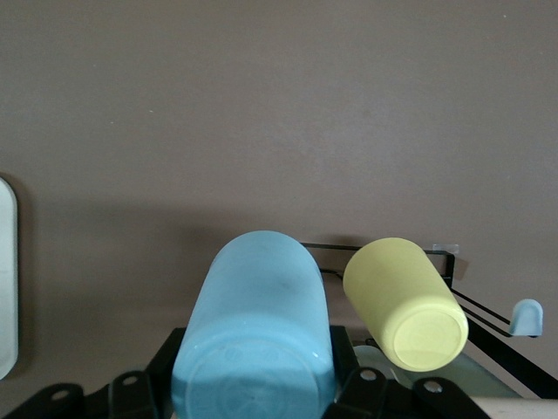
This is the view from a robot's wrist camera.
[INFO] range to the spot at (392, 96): 35.3 cm.
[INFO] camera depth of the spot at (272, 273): 15.0 cm.
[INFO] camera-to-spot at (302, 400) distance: 11.3 cm.
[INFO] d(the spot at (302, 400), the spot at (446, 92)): 35.3 cm.
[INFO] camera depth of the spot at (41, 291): 35.2 cm.
